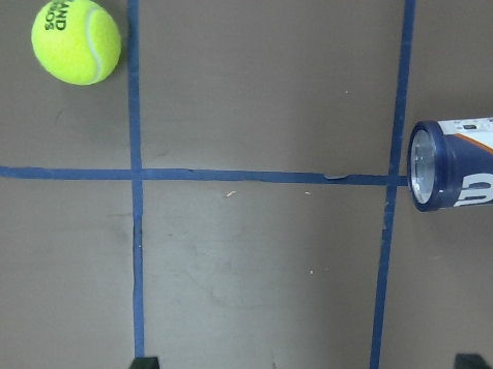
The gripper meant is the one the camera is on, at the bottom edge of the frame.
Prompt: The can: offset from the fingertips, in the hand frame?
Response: To get to the can: 14.6 centimetres to the right, 5.9 centimetres up and 23.4 centimetres forward.

